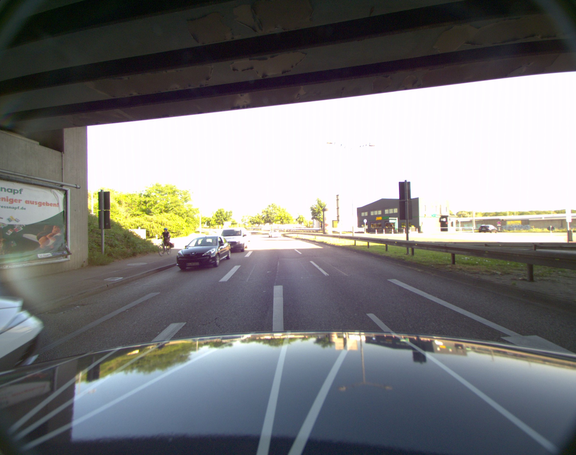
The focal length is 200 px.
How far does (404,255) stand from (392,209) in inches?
1649

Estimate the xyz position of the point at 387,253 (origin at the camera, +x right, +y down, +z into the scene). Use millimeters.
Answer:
(5126, 1252, 10540)

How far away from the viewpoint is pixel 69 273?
25.3 ft

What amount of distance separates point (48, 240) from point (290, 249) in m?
12.9

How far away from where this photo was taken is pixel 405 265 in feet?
25.4

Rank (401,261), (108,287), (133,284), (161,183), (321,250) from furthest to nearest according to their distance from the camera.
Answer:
(161,183), (321,250), (401,261), (133,284), (108,287)

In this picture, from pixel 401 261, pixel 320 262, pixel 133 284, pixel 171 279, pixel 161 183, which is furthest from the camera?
pixel 161 183

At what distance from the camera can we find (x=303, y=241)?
25.2 m

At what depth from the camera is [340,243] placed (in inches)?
676

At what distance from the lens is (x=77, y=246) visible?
8021 millimetres

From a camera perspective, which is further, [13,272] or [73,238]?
[73,238]

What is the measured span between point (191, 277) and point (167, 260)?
15.3 ft

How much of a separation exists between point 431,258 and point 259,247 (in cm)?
1435

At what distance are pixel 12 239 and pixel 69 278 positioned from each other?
1828 mm

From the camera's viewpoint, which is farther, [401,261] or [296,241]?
[296,241]

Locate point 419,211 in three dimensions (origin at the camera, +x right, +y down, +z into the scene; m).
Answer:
(26.64, -3.70, 41.27)

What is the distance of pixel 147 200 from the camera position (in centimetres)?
5253

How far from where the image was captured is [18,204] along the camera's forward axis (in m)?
6.26

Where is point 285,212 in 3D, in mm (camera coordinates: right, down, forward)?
(-897, -4428, 50767)

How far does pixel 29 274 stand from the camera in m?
6.56

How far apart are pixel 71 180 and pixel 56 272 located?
347cm

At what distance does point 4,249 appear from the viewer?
590 centimetres

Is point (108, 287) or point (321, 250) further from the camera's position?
point (321, 250)
